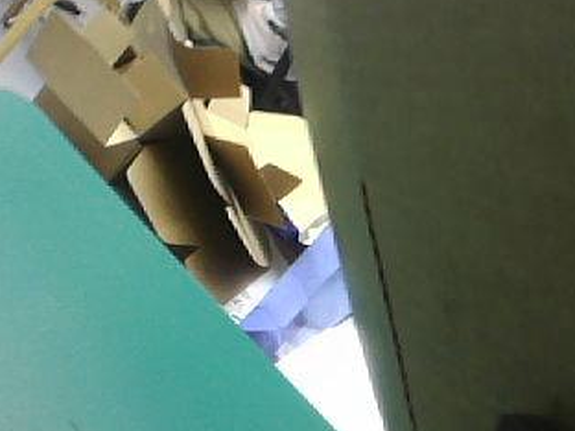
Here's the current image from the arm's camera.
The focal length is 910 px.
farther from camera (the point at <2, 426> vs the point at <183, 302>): the point at <183, 302>
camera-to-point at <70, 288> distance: 0.754 m
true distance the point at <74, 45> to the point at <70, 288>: 1.118 m
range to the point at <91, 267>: 0.804 m
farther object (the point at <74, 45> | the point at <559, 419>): the point at <74, 45>
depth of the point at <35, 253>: 0.756 m
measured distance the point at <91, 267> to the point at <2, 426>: 0.252 m
